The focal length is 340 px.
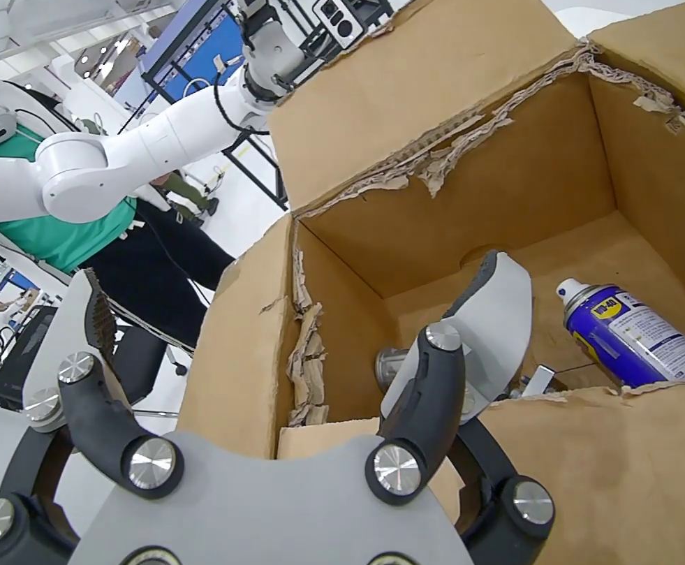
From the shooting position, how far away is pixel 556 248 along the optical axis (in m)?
0.313

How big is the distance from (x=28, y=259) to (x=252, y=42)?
2.421 feet

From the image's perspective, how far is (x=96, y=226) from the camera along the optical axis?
27.47 inches

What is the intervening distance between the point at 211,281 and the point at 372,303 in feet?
2.849

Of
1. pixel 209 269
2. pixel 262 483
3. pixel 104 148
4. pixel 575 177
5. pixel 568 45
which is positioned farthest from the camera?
pixel 209 269

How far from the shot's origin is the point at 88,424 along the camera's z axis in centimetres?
6.3

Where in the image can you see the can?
(634, 334)

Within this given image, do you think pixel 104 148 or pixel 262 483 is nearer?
pixel 262 483

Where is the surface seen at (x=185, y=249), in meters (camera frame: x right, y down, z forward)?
(-0.484, -0.093, 0.963)

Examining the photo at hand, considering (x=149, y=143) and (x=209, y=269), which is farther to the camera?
(x=209, y=269)

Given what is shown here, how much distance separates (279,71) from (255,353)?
299 mm

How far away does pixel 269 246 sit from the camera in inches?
11.40

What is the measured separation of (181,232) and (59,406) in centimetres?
99.4

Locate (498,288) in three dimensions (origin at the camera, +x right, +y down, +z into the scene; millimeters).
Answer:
(39, 1, 92)

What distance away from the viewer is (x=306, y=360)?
0.219 m

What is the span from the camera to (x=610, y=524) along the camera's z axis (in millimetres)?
109

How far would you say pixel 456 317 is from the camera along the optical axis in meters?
0.090

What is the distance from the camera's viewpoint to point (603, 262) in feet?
0.937
